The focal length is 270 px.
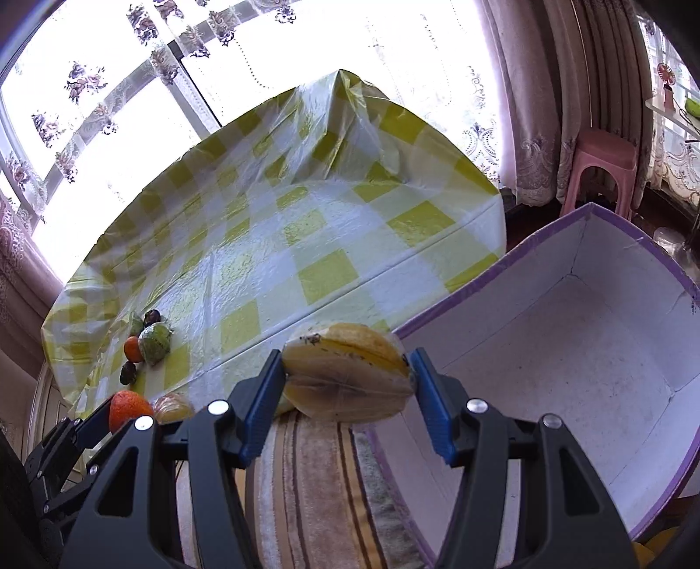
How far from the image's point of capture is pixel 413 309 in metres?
0.210

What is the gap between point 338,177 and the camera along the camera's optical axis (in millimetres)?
393

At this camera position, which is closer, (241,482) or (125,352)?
(241,482)

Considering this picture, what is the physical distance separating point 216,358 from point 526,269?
0.332 m

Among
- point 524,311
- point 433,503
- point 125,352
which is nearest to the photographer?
point 433,503

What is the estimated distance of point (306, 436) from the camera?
0.630 ft

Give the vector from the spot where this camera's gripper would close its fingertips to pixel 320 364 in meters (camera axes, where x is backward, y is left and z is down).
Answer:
(0.027, 0.012, -0.007)

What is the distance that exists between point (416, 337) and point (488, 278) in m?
0.077

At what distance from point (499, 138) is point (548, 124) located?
241mm

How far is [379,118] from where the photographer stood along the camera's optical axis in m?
0.289

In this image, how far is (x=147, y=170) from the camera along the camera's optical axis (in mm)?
549

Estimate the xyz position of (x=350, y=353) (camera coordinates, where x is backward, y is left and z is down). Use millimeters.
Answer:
(-97, 0, 24)

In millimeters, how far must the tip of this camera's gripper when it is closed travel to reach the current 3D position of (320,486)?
105

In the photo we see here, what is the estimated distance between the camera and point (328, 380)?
4.18 inches

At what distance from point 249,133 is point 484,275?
62.3 cm

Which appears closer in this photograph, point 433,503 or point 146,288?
point 433,503

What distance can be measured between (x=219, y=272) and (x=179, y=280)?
0.126 metres

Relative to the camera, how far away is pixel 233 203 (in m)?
0.517

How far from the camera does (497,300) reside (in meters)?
0.228

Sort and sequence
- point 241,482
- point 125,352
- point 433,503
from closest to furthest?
point 241,482 < point 433,503 < point 125,352

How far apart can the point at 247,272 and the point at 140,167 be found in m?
0.586

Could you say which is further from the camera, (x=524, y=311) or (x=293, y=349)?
(x=524, y=311)

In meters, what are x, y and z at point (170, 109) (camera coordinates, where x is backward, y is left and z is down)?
(-0.519, 0.514, -0.517)

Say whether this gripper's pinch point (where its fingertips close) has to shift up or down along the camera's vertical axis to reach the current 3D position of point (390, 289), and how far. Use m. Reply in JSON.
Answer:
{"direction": "up", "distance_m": 0.036}

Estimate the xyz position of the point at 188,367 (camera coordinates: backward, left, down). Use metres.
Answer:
(-0.272, 0.192, 0.094)

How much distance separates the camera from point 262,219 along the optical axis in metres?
0.419

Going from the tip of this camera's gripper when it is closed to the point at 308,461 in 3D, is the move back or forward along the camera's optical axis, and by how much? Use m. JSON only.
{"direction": "forward", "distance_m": 0.040}
